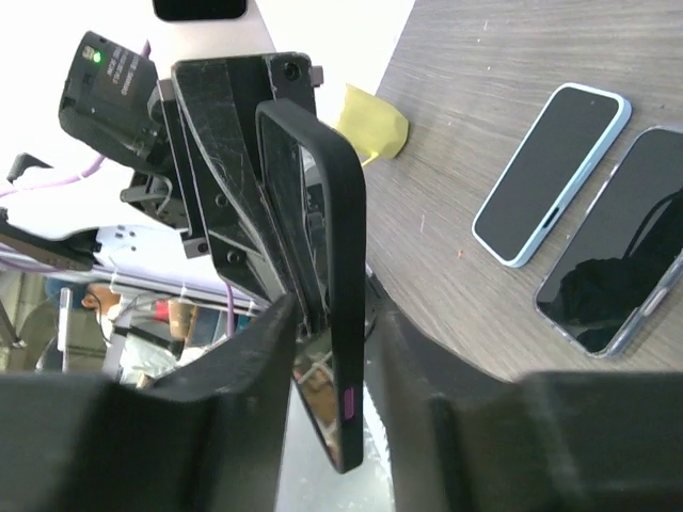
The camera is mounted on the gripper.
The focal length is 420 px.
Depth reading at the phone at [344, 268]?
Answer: 0.120 meters
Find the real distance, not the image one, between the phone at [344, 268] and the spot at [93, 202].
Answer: 0.343 meters
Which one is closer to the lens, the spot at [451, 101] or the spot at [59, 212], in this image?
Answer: The spot at [59, 212]
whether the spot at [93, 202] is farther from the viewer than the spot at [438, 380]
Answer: Yes
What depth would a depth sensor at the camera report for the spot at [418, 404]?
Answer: 0.072 meters
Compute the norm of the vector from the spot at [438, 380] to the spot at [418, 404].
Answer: 0.005 meters
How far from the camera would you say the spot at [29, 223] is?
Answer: 0.412 meters
